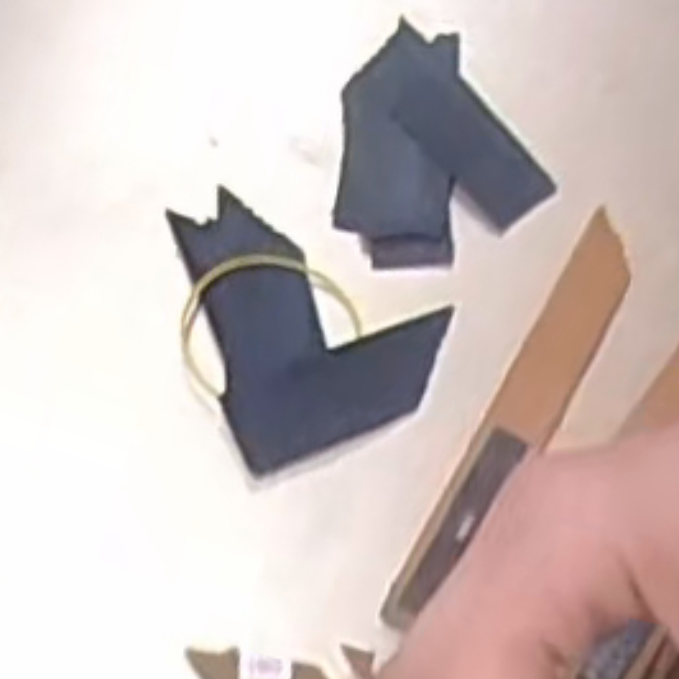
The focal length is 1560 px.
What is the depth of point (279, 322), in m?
0.411
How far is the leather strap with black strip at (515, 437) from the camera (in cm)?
40.1
